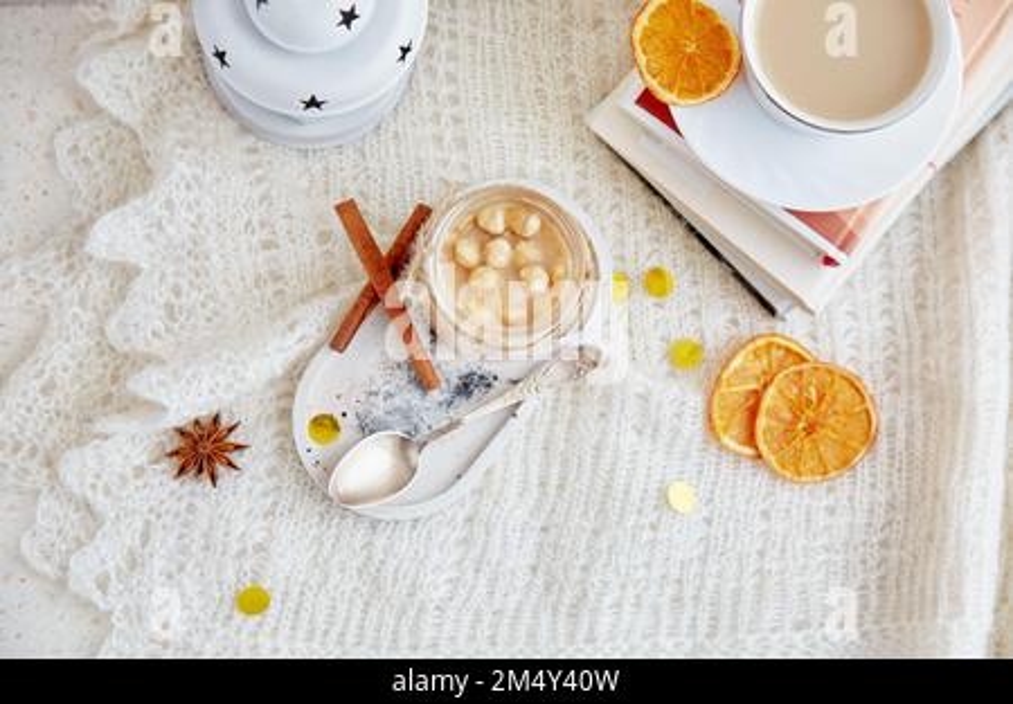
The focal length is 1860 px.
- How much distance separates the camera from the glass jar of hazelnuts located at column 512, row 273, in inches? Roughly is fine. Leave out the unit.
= 32
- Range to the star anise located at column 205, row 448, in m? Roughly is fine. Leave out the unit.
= 0.81
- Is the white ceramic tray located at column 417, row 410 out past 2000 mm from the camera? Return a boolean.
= false
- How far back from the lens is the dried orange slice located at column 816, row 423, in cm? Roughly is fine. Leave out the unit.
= 82
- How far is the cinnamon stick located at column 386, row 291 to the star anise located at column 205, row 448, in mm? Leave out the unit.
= 105
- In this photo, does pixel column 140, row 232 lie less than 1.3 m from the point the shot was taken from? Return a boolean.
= true
